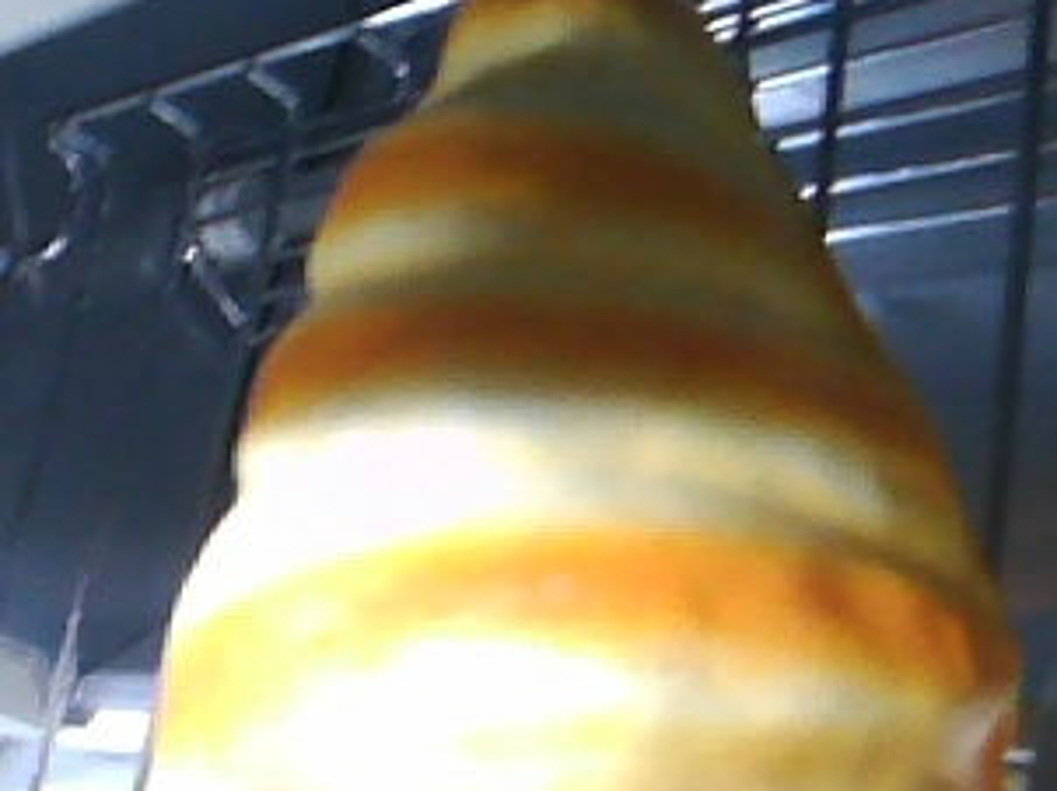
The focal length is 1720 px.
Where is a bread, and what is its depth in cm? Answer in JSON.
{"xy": [596, 652], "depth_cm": 12.3}
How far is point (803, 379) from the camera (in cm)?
13.7
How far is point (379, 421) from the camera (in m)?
0.142
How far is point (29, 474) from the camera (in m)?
0.294
